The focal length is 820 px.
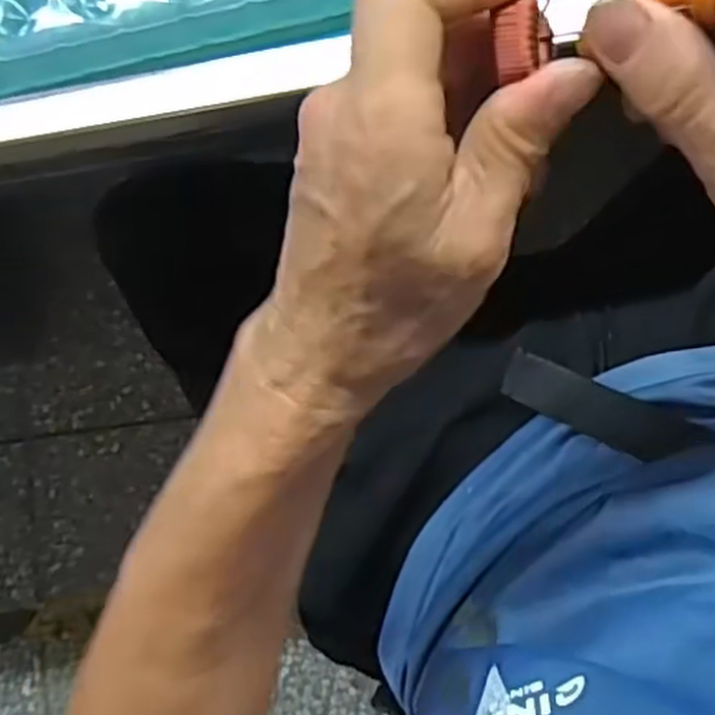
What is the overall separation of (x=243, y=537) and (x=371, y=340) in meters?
0.08

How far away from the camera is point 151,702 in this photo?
303mm

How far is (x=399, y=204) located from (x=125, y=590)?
0.567 ft

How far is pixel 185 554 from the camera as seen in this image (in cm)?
28.2

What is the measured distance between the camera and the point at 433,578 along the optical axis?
0.43 m

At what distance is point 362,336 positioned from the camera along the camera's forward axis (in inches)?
8.96

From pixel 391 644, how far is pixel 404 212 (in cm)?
32.1

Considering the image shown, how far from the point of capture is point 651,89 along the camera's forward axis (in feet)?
0.62

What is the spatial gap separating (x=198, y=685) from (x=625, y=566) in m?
0.17

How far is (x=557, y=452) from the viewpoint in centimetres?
40.2

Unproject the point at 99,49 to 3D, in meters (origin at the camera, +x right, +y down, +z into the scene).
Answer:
(-0.099, -0.121, 0.321)

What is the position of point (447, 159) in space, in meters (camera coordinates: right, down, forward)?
(0.024, -0.052, 0.208)

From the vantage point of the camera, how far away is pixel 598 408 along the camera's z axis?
1.288 ft

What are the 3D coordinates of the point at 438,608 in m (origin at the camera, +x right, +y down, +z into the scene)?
(0.043, 0.121, 0.425)

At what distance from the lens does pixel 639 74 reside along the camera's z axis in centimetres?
18.8

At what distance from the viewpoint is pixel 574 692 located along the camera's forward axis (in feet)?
0.90
